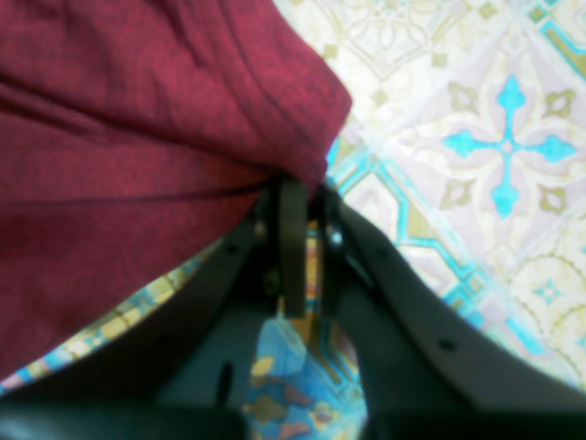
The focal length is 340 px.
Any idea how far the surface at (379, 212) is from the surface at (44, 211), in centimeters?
A string stretched from the surface at (379, 212) to the surface at (44, 211) would measure 14.3 centimeters.
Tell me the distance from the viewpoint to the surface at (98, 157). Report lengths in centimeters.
Along the camera's viewing axis, the surface at (98, 157) is 14.3 centimeters out.
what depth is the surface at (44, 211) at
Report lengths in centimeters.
The camera is separated from the surface at (44, 211) by 13.9 centimeters.
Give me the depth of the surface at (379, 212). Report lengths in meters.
In this image, the depth of the surface at (379, 212) is roughly 0.155 meters.
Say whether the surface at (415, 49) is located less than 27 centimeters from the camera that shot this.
Yes
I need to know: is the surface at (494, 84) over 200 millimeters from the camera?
No
